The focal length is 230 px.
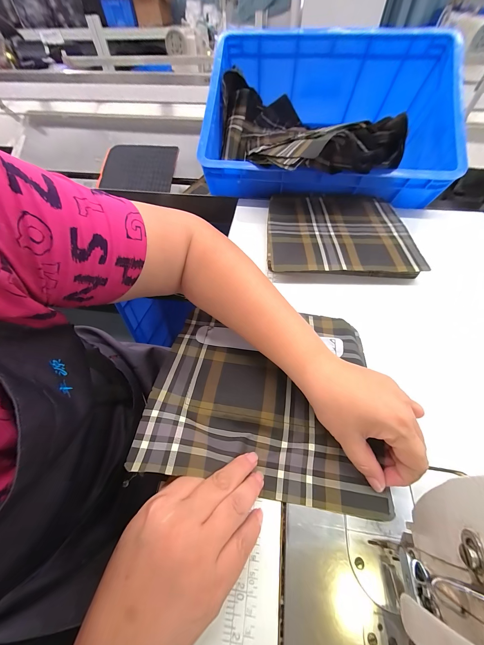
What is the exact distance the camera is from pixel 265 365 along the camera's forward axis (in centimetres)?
29.5

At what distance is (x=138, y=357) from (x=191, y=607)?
0.337 metres

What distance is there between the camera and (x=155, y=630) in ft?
0.459

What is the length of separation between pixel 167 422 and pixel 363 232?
0.443 metres

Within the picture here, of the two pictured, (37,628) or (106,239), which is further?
(37,628)

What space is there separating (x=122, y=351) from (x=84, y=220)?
28.5 cm

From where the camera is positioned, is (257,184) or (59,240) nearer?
(59,240)

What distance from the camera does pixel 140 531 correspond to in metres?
0.162

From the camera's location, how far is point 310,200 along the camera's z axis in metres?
0.487

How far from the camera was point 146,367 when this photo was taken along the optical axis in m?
0.413

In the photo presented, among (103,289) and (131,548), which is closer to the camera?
(131,548)

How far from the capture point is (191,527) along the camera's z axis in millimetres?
162

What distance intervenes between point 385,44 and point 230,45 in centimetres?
35.9

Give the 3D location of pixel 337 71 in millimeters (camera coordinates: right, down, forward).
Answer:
(246, -646, 599)

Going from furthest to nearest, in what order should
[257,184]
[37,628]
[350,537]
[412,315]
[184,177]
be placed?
[184,177]
[257,184]
[412,315]
[37,628]
[350,537]

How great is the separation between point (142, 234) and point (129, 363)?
0.264 meters

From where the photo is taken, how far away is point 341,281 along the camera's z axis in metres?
0.388

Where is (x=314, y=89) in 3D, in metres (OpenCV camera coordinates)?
(0.202, -0.650, 0.649)

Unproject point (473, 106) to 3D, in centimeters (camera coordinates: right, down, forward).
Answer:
(67.3, -62.9, 67.8)

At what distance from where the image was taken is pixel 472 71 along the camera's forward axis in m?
1.008

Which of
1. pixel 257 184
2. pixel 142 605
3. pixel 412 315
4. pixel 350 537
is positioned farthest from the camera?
pixel 257 184

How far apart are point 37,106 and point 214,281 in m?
1.198

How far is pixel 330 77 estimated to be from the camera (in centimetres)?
61.3
